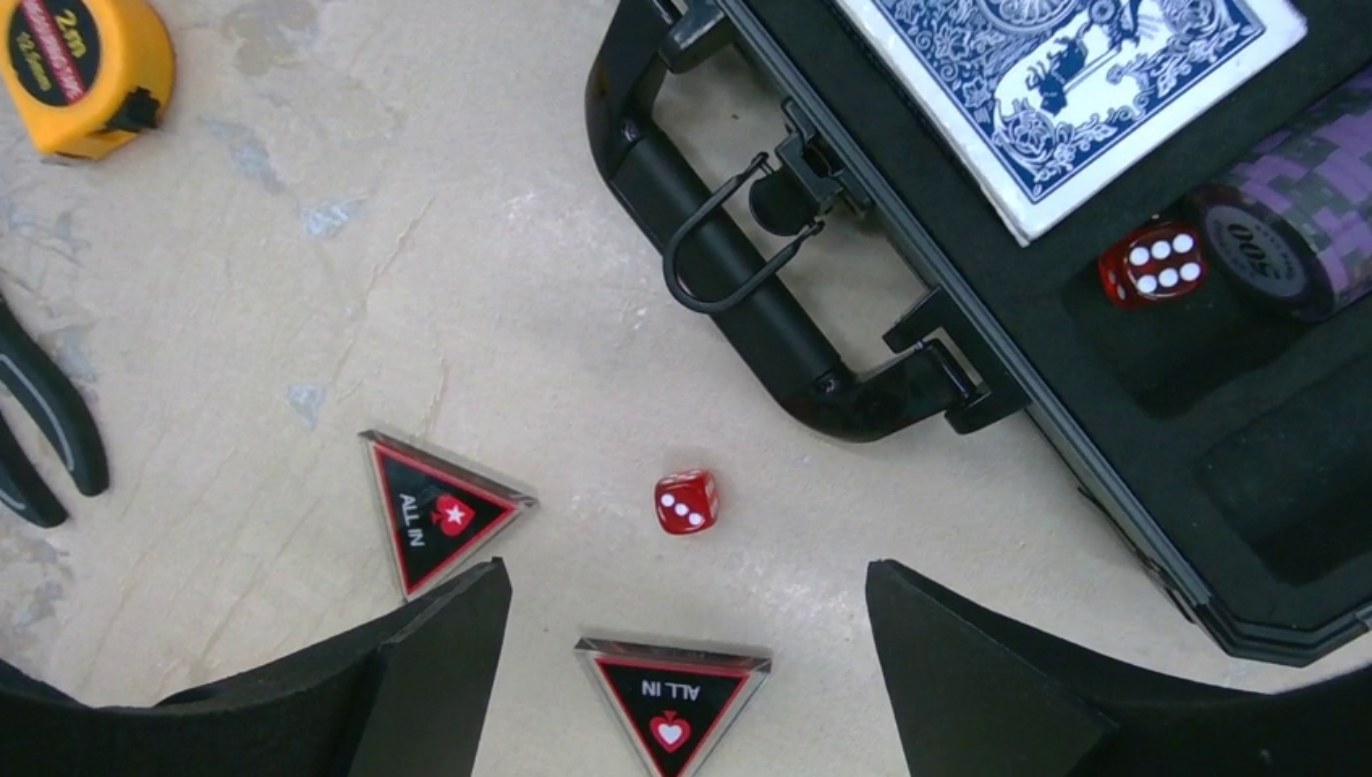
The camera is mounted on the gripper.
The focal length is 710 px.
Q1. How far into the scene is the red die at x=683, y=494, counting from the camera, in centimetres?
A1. 22.8 cm

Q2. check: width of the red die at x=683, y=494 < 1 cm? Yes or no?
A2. no

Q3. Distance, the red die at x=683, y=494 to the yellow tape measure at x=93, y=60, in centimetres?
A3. 25.5 cm

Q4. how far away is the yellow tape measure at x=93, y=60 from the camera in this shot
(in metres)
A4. 0.242 m

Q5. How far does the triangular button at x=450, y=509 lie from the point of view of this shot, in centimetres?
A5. 25.6 cm

